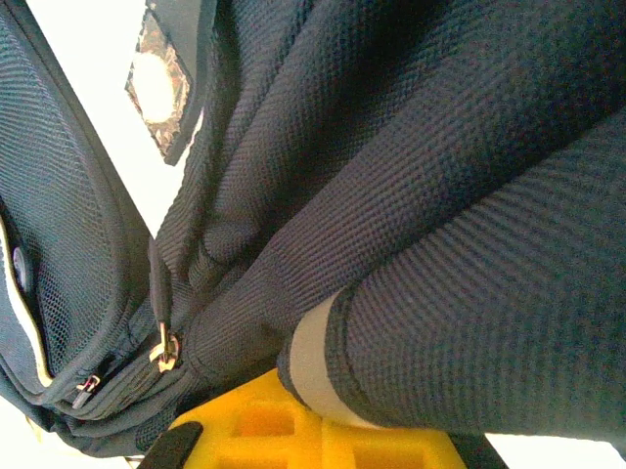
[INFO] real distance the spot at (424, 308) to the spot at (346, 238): 2.1 cm
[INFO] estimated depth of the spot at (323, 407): 6.5 cm
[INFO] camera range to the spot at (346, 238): 7.5 cm
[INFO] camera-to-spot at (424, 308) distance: 6.1 cm
